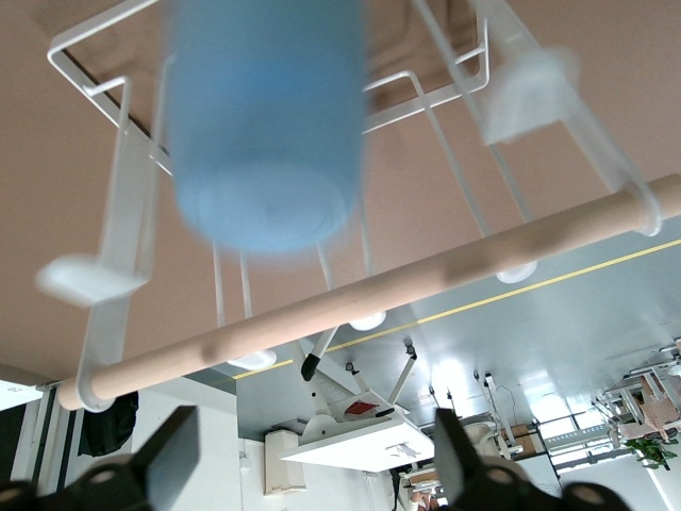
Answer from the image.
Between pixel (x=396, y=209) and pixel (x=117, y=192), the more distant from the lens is pixel (x=396, y=209).
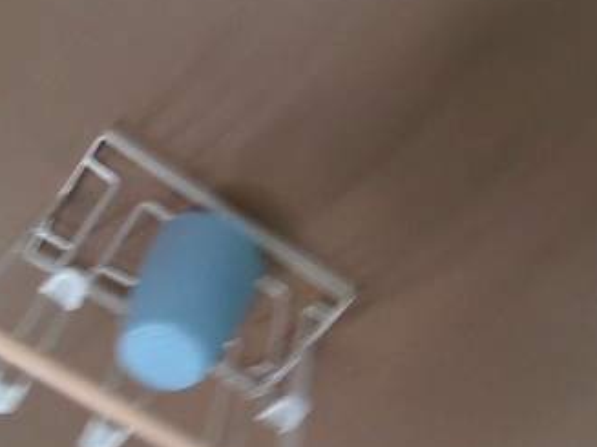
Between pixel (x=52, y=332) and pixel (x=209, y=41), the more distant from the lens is pixel (x=52, y=332).
